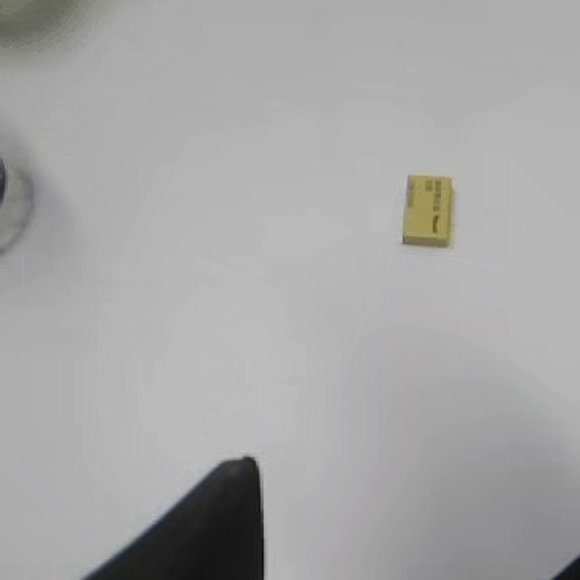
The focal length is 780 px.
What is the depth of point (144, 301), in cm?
36.2
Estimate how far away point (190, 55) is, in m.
0.408
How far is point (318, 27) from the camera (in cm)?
41.2
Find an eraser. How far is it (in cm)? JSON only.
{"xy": [430, 194], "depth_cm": 36.4}
